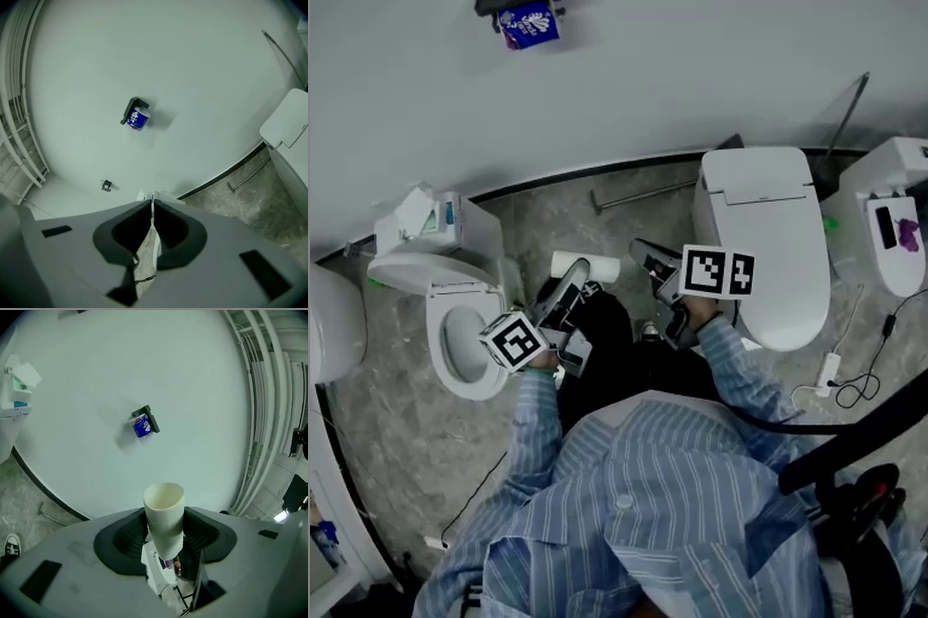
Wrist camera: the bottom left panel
Estimate the distance between the camera and the spot at pixel (107, 493).
[A] 1.224 metres
[B] 0.245 metres
[C] 0.419 metres
[D] 0.716 metres
Answer: D
how much deeper in the frame is the spot at pixel (233, 498) than the spot at pixel (183, 476)
[A] 2.734 metres
[B] 1.270 metres
Answer: B
Quick one: depth of the blue-and-white roll at pixel (143, 424)?
[A] 0.312 metres
[B] 0.449 metres
Answer: B
Let me check the distance from the spot at pixel (87, 507) to the spot at pixel (183, 476).
[A] 0.516 metres
[B] 0.978 metres
Answer: B
Let me know the depth of the spot at pixel (129, 500).
[A] 2.210 metres
[B] 0.817 metres
[C] 0.497 metres
[D] 1.344 metres
Answer: B
